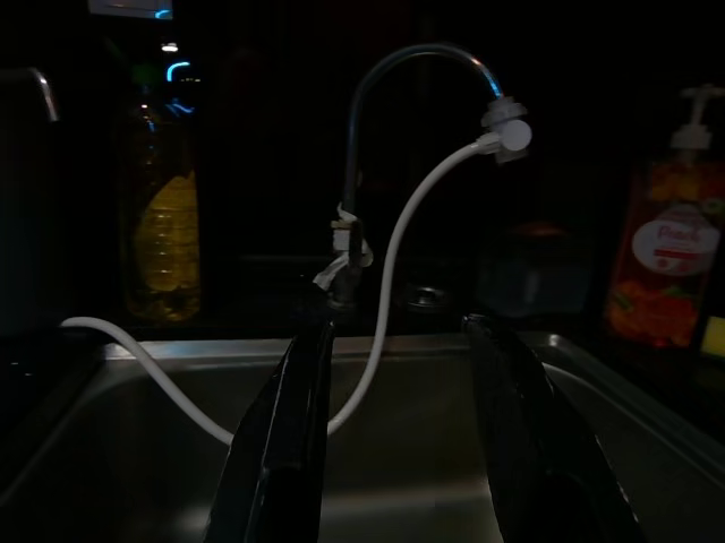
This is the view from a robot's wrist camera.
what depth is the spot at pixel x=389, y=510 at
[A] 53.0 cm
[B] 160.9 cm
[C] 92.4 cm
[A] 53.0 cm
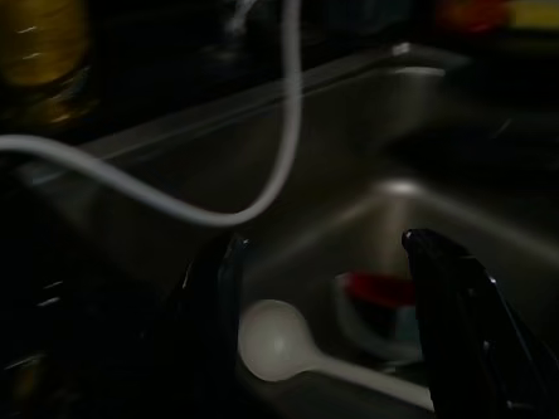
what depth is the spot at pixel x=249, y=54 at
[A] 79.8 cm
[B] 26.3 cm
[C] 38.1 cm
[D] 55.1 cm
[D] 55.1 cm
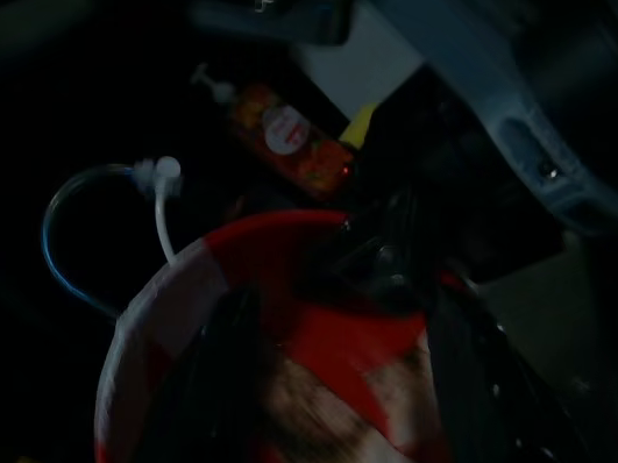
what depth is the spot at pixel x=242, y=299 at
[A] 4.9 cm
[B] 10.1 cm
[B] 10.1 cm
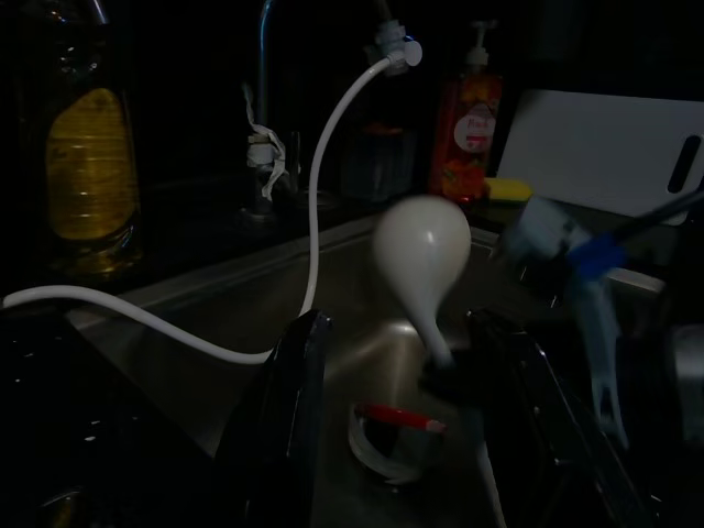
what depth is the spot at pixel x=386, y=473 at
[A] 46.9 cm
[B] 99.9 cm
[A] 46.9 cm
